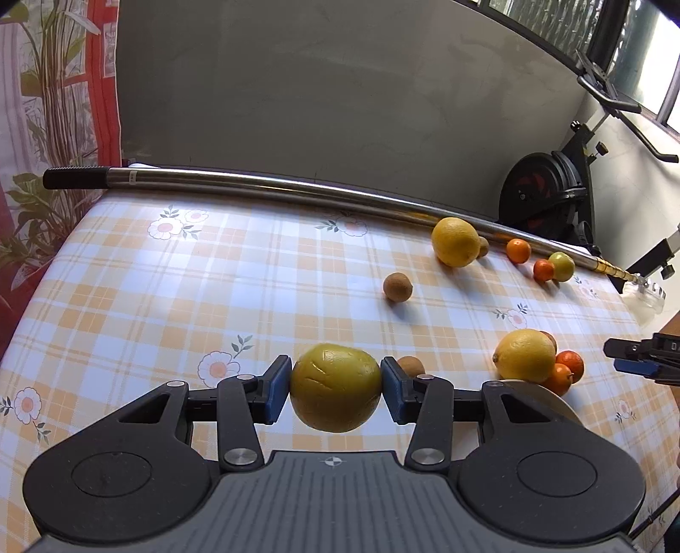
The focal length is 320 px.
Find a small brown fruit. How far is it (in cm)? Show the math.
Position in the image: (398, 286)
Opposite edges: (397, 272), (397, 302)
Size in pixels = 302 - 272 = 30 px
Real size: about 2.8 cm
Depth = focal length * real size / size in pixels = 320 * 2.8 / 30 = 29.9 cm
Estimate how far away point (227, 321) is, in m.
0.249
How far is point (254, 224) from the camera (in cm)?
34.1
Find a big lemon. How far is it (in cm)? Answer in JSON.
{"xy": [457, 243], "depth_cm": 33.7}
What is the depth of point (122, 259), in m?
0.261
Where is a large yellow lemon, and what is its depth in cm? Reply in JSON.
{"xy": [525, 354], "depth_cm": 23.9}
